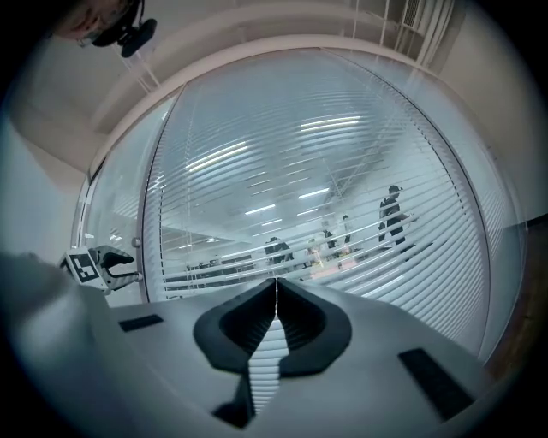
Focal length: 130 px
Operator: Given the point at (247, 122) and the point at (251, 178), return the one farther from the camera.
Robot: The point at (247, 122).
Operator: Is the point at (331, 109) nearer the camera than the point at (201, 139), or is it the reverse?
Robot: The point at (331, 109).
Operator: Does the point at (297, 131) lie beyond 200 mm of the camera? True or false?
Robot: True.
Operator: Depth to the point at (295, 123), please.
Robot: 287 mm.
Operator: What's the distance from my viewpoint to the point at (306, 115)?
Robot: 290 mm.
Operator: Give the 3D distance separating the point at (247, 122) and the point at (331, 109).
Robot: 243 mm.
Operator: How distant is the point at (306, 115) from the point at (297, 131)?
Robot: 71 mm.
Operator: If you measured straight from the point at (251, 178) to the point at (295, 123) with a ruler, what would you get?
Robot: 188 mm.
